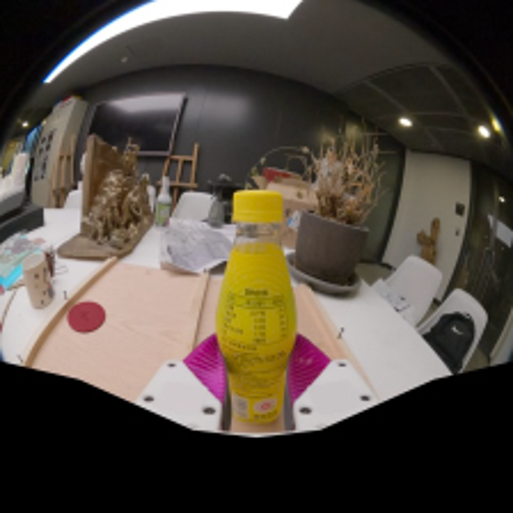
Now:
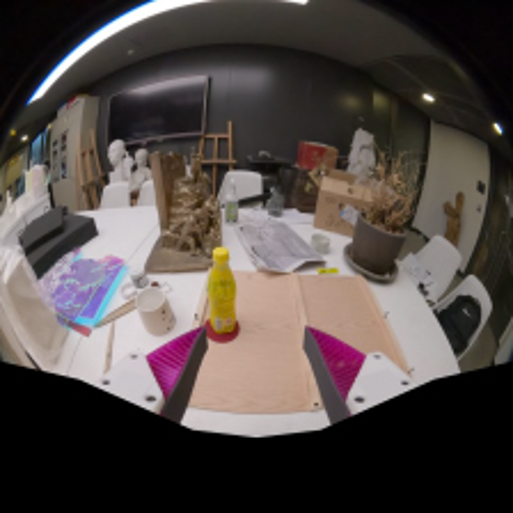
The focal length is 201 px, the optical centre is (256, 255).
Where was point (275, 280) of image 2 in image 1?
[179, 279]
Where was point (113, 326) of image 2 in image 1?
[15, 292]
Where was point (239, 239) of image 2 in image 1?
[160, 240]
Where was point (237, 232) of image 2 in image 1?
[161, 235]
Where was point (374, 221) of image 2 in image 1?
[323, 214]
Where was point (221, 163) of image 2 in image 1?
[182, 186]
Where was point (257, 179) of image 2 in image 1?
[210, 199]
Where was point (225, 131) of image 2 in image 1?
[191, 154]
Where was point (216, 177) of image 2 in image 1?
[176, 199]
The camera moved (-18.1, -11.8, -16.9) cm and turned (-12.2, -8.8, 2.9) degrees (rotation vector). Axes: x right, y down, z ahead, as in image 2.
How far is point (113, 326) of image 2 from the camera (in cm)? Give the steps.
Match in image 1: (15, 292)
Lens distortion: too large to triangulate
Estimated depth ~ 42.4 cm
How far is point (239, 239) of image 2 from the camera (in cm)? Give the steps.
Match in image 1: (160, 240)
Lens distortion: too large to triangulate
Estimated depth ~ 88.3 cm
